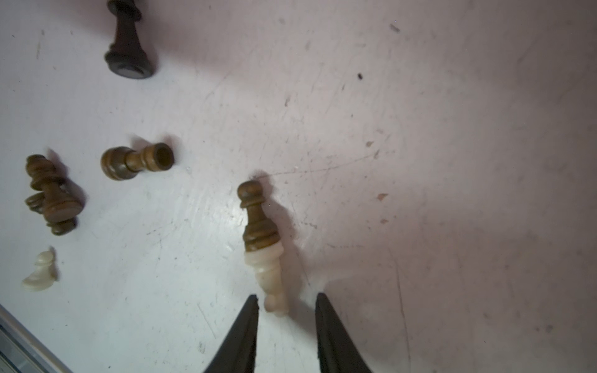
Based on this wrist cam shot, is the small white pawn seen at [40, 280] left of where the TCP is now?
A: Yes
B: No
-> A
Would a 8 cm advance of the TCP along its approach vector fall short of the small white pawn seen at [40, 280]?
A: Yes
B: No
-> B
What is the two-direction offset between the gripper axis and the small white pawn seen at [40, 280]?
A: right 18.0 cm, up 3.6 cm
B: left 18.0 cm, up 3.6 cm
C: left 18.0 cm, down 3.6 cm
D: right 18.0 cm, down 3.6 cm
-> C
